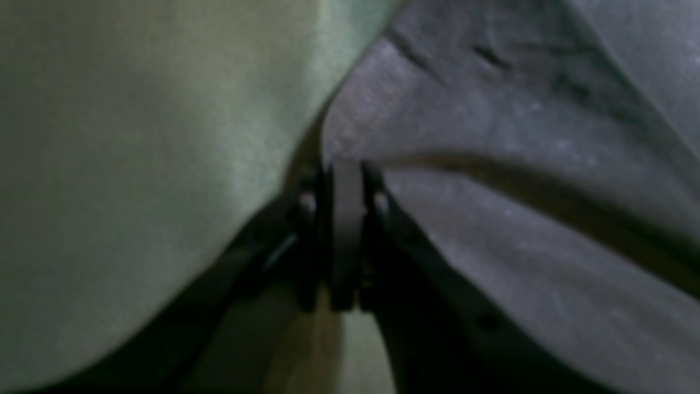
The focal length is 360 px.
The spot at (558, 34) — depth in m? approximately 0.144 m
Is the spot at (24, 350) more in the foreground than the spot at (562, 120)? yes
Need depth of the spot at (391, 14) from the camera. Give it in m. approximately 0.131 m
